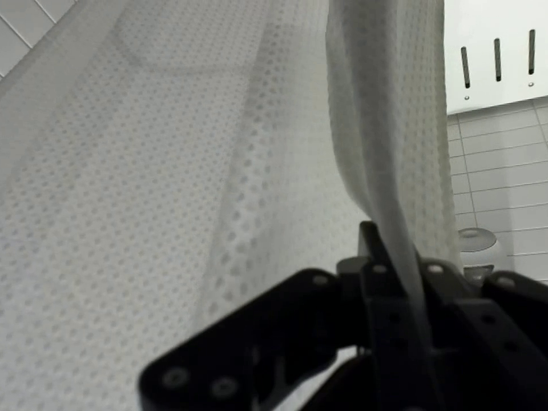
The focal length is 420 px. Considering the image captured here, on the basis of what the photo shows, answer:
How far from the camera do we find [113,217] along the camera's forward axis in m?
0.272

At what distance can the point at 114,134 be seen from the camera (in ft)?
1.012

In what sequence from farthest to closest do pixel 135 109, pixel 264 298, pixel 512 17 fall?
pixel 512 17 → pixel 135 109 → pixel 264 298

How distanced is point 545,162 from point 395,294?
51.15 inches

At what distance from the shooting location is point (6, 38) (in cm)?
65.3

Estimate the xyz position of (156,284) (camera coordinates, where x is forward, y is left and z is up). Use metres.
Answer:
(0.244, 0.066, -0.045)

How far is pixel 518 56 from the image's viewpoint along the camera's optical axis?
46.78 inches

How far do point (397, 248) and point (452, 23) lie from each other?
1236mm

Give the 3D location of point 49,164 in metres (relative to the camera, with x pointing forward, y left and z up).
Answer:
(0.302, 0.153, 0.028)

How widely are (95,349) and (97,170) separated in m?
0.122

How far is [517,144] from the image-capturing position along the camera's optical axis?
4.070ft

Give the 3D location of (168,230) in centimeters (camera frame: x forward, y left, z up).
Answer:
(26.4, 6.4, -1.5)

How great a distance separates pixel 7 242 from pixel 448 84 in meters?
1.337

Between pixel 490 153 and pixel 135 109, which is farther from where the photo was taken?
pixel 490 153

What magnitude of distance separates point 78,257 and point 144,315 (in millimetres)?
59

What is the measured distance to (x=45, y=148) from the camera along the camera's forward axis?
31.0 centimetres

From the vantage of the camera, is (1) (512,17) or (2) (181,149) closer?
(2) (181,149)

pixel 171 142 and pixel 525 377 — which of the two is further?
pixel 171 142

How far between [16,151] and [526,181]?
1.232 meters

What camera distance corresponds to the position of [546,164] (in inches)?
45.37

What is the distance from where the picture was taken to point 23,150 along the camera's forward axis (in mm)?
313

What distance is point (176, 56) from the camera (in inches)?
13.62

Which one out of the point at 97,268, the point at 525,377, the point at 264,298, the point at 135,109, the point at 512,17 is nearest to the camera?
the point at 525,377
